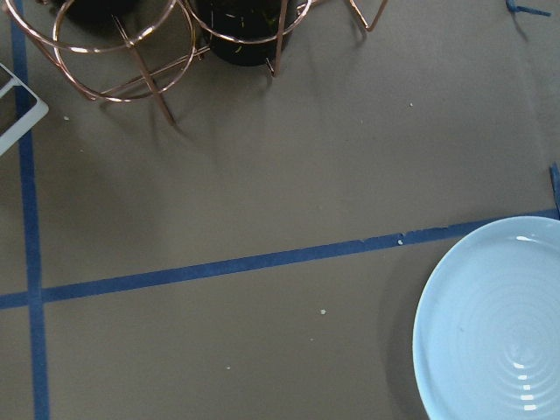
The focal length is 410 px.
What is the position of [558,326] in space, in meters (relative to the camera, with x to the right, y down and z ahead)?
(0.212, 0.087, 0.308)

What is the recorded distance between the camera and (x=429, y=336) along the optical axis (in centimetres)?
29.7

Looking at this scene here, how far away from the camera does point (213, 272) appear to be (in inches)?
11.48

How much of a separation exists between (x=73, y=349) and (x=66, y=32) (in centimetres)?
23.3

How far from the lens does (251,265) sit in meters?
0.29

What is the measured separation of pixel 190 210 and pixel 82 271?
8.5 cm

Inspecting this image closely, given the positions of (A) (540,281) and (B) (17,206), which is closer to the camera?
(B) (17,206)

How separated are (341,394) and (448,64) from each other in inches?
10.65

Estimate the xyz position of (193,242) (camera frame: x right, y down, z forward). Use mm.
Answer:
(-62, 22, 293)

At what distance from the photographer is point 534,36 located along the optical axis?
344mm

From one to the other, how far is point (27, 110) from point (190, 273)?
16.8 centimetres

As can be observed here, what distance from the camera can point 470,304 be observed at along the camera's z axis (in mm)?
304

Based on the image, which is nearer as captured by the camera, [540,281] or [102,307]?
[102,307]

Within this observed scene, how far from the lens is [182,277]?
289mm

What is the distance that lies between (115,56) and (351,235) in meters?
0.22

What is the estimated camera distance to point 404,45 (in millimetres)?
332

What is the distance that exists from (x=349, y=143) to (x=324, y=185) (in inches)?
1.57

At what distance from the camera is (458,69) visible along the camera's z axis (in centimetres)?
33.3

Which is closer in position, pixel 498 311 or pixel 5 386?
pixel 5 386

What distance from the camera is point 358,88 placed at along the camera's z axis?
32.2 cm

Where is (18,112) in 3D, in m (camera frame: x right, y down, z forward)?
(-0.190, -0.073, 0.295)
